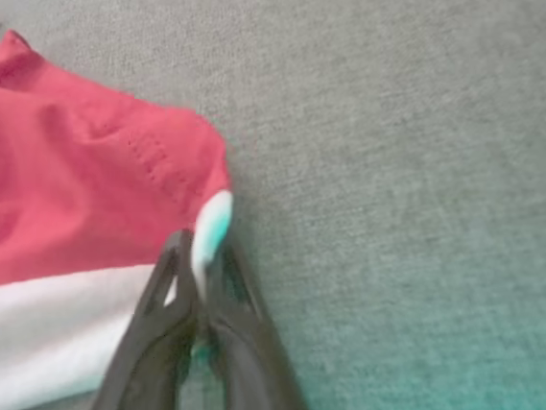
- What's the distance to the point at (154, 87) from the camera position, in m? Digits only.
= 0.15
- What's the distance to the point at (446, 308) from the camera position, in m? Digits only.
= 0.09
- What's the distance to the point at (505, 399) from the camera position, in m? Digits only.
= 0.08
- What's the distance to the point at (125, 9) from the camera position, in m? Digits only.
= 0.18
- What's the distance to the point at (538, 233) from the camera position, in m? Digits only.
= 0.09
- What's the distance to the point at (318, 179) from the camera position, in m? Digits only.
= 0.11
